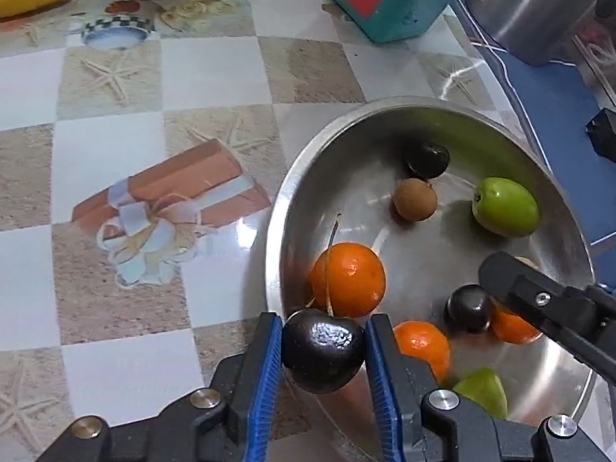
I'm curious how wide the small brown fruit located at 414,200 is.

About 26 mm

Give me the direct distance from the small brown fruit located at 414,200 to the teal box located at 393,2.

About 149 mm

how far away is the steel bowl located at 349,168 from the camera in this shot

About 221 mm

